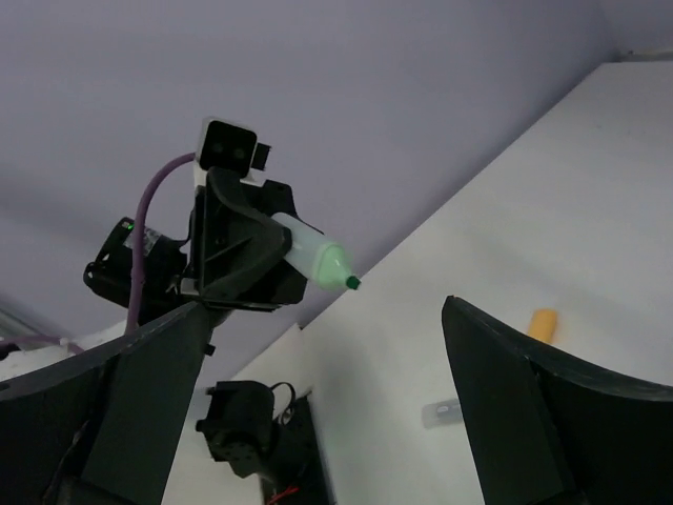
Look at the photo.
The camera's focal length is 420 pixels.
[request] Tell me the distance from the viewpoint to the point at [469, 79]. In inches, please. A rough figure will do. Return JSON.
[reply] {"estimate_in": 26}
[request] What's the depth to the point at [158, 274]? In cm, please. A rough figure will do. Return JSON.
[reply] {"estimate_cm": 34}
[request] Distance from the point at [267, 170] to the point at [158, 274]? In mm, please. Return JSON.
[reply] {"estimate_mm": 360}
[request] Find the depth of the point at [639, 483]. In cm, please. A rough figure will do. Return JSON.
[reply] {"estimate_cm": 6}
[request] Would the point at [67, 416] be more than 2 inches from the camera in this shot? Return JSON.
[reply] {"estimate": true}
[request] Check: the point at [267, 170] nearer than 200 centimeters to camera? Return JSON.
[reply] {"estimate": true}
